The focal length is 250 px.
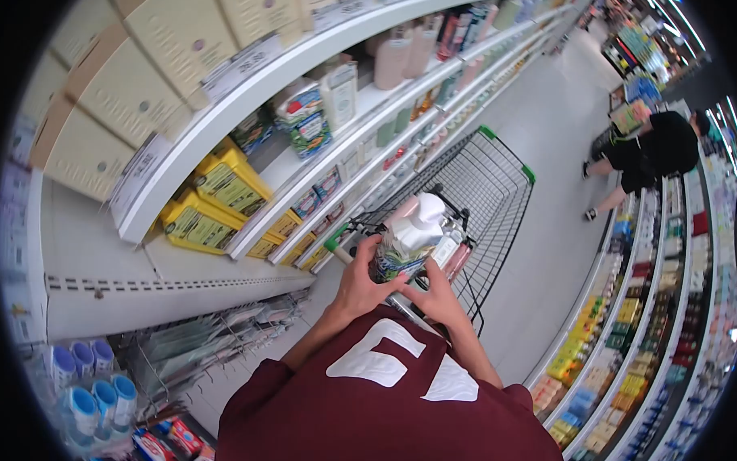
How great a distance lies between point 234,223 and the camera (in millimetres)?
448

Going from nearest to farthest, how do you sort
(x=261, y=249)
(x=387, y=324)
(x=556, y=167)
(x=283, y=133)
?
(x=387, y=324), (x=283, y=133), (x=261, y=249), (x=556, y=167)

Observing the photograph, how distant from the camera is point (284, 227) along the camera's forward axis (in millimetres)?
704

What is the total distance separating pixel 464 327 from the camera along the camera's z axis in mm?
385

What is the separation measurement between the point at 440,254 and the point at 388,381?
2.543 feet

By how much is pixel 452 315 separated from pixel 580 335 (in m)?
1.801

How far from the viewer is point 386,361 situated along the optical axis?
287 millimetres

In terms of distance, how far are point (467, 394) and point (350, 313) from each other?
0.729 feet

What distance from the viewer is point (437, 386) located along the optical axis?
26.0 cm

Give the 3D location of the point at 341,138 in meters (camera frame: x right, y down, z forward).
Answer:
(-0.064, -0.216, 0.548)

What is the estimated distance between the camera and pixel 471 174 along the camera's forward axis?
1.176m

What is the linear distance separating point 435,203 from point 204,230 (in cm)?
38.8

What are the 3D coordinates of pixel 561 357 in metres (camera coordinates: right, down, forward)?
(1.419, 0.944, 1.217)

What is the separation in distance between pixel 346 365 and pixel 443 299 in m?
0.205

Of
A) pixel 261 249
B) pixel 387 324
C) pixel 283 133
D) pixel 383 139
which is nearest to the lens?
pixel 387 324

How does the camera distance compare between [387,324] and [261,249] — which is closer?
[387,324]

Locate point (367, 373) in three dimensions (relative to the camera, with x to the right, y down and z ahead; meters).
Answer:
(-0.003, 0.169, 0.259)

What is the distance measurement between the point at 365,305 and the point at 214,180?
0.314 m

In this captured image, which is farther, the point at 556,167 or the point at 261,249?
the point at 556,167

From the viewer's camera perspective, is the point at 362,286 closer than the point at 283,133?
Yes

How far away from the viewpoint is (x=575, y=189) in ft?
6.010

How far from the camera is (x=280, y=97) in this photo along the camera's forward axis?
35.1 centimetres

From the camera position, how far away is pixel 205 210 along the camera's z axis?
34.4 cm
